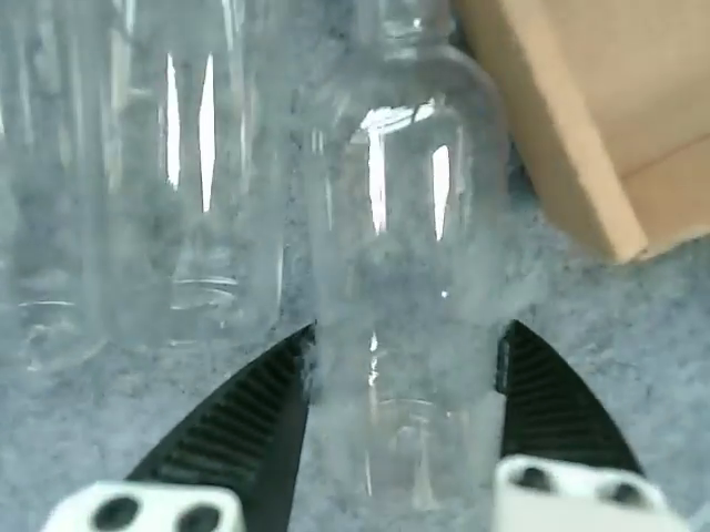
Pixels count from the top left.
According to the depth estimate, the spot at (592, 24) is 11 centimeters from the camera.
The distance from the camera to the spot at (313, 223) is 13 centimeters.
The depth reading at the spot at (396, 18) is 11 centimeters.
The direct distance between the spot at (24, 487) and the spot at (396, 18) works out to 18 centimeters.
